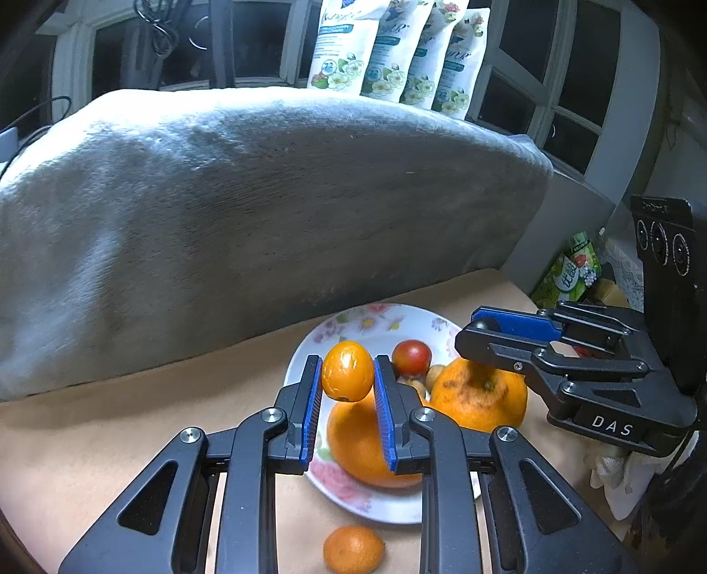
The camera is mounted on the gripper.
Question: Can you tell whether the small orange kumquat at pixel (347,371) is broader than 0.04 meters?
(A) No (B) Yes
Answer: A

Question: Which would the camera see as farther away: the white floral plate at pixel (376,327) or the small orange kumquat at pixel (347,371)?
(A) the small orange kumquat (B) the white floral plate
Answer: B

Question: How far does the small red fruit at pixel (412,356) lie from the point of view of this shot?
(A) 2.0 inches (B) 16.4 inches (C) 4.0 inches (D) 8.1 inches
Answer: D

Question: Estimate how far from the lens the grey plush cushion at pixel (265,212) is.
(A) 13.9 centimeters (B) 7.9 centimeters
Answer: A

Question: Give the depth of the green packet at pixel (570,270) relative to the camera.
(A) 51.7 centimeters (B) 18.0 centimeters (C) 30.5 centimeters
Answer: A

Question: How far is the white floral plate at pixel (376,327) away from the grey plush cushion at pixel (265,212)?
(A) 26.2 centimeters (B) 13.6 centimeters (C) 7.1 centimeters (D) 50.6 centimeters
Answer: B

